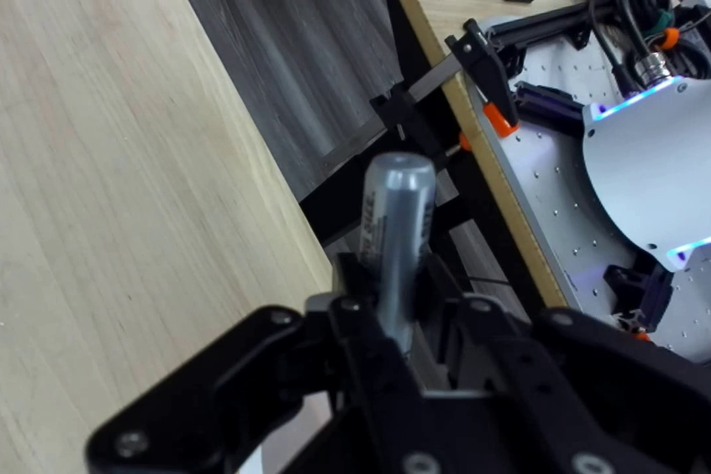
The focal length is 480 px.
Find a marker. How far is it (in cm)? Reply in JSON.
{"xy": [399, 191], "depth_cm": 14.3}
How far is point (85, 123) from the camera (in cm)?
26.8
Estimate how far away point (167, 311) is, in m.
0.254
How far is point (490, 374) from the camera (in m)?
0.101
